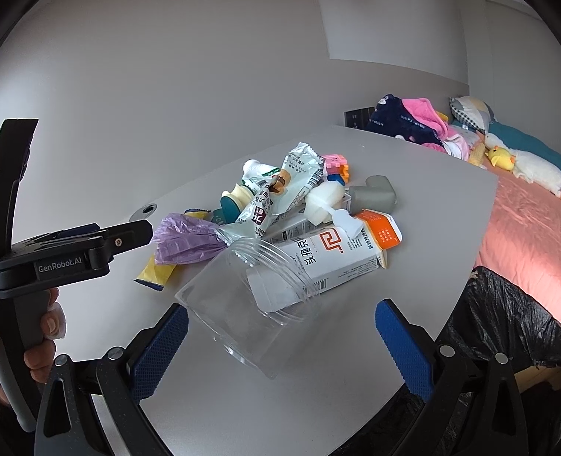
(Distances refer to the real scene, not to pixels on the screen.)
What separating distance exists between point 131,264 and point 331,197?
278 millimetres

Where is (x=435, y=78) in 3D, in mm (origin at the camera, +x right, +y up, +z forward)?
(949, 946, 932)

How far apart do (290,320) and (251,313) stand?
0.114ft

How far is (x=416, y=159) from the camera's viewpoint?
1.270ft

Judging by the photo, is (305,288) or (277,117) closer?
(305,288)

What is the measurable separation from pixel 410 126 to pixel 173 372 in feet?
2.52

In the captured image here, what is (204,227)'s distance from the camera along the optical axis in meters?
0.27

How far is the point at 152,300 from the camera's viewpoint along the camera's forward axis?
21.5cm

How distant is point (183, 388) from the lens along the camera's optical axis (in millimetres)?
137

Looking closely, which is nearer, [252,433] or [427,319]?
[252,433]

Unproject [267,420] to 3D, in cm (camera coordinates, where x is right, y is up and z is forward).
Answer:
(-0.9, -13.2, 11.4)

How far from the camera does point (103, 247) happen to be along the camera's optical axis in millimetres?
89

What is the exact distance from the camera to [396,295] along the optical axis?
0.580 ft

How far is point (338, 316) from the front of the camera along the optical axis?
0.572 feet

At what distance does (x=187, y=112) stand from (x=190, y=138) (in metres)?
0.06

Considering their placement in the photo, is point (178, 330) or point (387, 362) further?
point (387, 362)

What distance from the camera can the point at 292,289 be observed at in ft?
0.60

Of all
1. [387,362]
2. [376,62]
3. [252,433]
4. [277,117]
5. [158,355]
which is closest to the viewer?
[158,355]

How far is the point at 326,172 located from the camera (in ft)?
1.04

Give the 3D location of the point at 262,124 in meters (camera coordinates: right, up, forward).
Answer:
(-0.043, 0.250, 0.507)

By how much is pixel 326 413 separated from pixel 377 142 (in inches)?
20.93

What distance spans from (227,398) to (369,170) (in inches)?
14.97

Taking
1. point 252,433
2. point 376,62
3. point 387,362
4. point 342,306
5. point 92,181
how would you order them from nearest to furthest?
point 252,433, point 387,362, point 342,306, point 92,181, point 376,62
